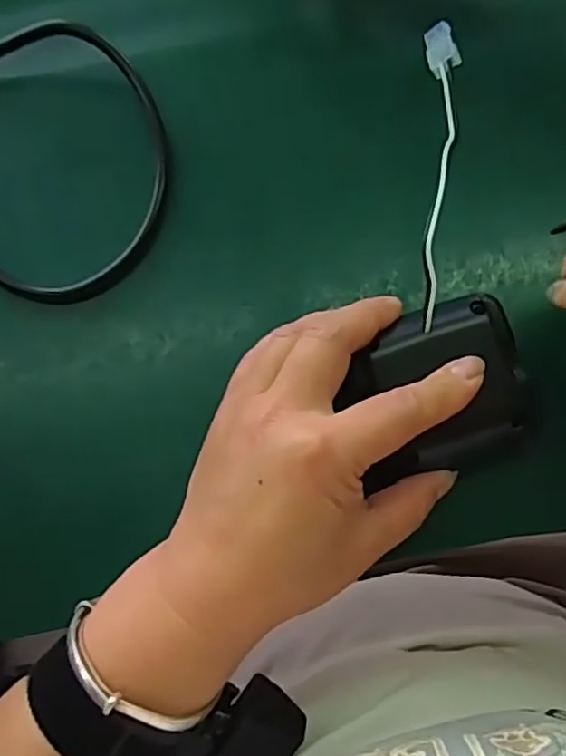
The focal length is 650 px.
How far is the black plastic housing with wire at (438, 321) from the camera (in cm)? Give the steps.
Edges: (429, 28), (513, 444)
Physical size ≈ 17.1 cm
Apparent size = sqrt((513 - 429)^2 + (444 - 28)^2) = 424 px
Depth = focal length * physical size / apparent size = 650 * 17.1 / 424 = 26.2 cm
